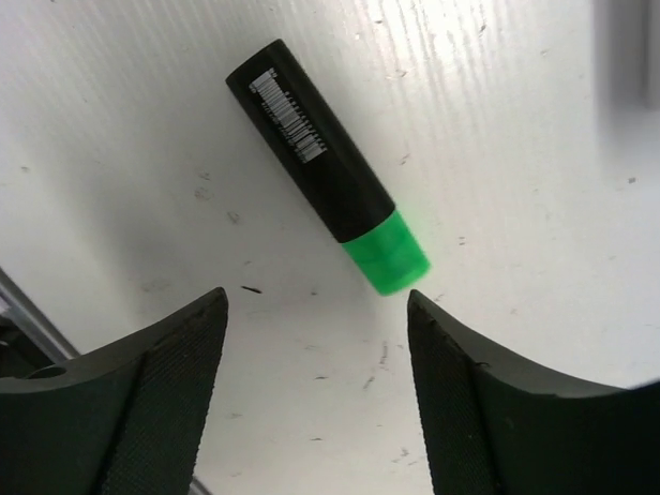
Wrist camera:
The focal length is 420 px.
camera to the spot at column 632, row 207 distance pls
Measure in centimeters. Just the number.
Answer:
17.6
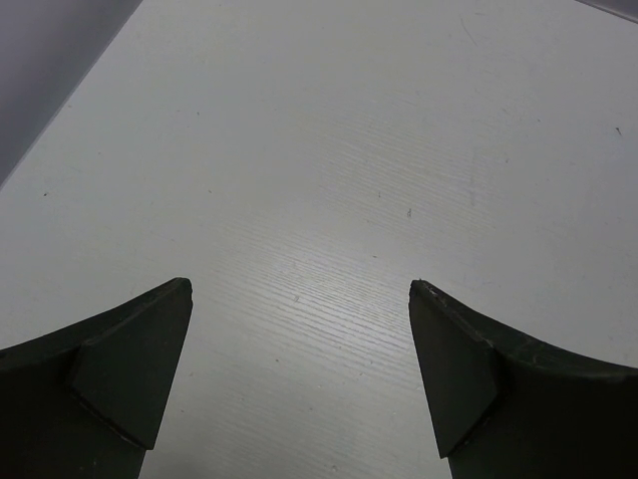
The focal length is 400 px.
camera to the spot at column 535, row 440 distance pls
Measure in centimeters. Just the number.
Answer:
6.6
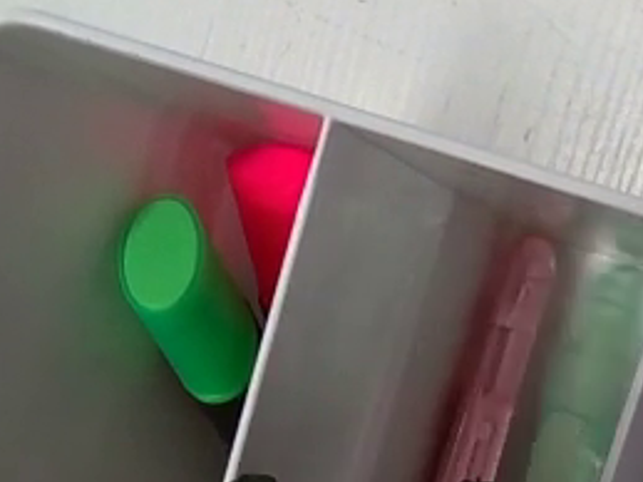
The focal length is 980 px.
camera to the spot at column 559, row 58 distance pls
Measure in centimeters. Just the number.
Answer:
24.5
